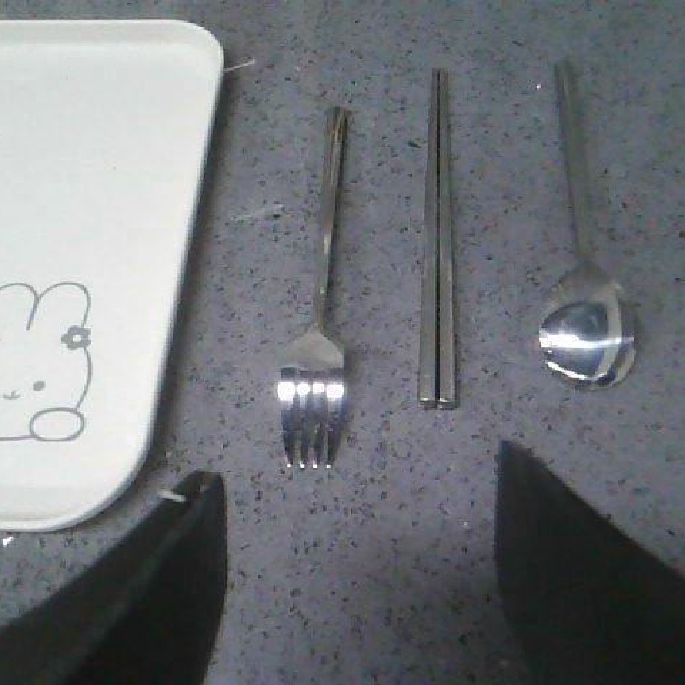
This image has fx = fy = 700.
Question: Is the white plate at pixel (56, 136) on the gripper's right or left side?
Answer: I'd say left.

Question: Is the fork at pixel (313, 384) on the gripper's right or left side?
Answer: I'd say left.

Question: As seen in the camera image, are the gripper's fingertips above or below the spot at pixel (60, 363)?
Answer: In the camera image, the gripper's fingertips are below the spot at pixel (60, 363).

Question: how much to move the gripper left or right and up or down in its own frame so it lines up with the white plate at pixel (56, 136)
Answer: It's 0.148 m left and 0.037 m up in the gripper's frame.

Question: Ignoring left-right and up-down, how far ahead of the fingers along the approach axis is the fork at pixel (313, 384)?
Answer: Around 0.146 m forward.

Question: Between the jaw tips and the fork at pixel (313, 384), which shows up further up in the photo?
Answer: In the photo, the fork at pixel (313, 384) appears further up.

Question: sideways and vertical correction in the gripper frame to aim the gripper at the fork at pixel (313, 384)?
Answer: In the gripper frame, pointing the fingers straight at the fork at pixel (313, 384) calls for a shift of 0.019 m left and 0.044 m down.

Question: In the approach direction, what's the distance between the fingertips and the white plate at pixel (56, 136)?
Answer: About 0.255 m along the axis.

